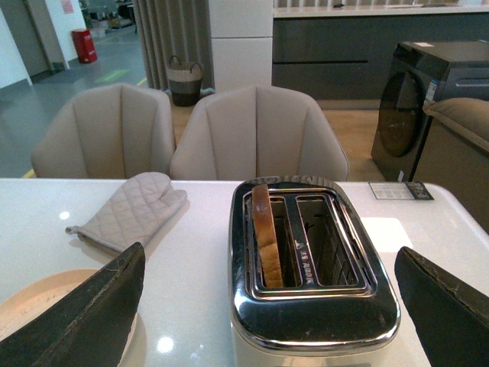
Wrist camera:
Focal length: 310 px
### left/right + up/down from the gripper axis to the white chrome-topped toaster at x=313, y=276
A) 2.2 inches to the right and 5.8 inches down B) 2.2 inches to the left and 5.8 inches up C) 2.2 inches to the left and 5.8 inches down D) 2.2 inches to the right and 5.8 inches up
A

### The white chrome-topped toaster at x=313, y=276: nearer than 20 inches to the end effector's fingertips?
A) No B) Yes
B

